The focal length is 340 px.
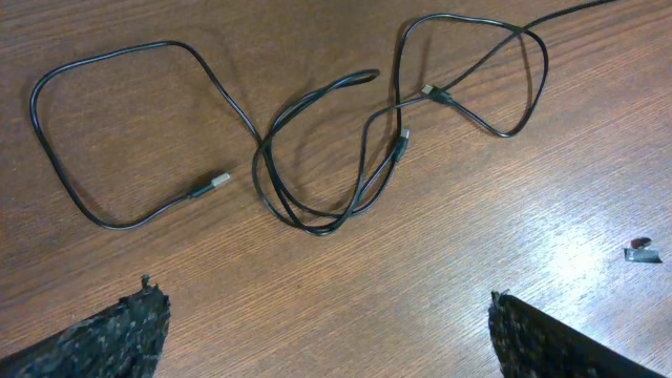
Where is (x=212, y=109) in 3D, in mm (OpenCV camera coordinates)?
(-95, -61, 261)

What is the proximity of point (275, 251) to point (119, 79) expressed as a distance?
174 millimetres

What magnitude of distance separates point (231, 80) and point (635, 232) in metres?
0.380

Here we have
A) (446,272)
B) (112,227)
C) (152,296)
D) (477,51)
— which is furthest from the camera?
(477,51)

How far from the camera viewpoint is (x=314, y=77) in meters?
0.277

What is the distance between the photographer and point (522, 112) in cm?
30.5

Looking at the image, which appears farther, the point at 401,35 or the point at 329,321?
the point at 401,35

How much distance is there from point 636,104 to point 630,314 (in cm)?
19.7

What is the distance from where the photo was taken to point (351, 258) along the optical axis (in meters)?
0.264

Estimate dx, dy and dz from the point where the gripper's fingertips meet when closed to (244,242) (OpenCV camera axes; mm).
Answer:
(-68, 5, 157)

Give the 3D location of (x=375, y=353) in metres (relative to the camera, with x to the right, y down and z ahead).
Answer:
(0.029, 0.124, 0.258)

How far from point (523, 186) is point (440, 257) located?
0.100 m

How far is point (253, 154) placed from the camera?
10.29 inches

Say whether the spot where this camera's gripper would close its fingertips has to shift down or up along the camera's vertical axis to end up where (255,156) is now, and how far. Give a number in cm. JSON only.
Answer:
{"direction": "up", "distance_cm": 5.9}

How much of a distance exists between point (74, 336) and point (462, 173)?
0.276 metres

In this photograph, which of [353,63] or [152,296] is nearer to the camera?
[152,296]

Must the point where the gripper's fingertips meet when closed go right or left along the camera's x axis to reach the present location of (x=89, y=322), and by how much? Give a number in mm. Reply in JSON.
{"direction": "left", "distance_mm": 51}

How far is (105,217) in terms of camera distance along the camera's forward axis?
23.9 cm

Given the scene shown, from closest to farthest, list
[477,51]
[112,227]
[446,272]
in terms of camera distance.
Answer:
[112,227] → [446,272] → [477,51]

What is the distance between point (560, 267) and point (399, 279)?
0.479 feet

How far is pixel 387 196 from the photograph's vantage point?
275 mm

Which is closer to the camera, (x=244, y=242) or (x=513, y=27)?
(x=244, y=242)

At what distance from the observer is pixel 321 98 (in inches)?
10.87

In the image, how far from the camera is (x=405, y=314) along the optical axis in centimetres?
26.5

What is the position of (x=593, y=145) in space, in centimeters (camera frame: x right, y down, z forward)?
(23.8, -4.1, 31.3)

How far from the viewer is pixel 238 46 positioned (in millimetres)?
270

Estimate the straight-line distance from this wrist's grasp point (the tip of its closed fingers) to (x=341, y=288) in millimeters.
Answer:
170
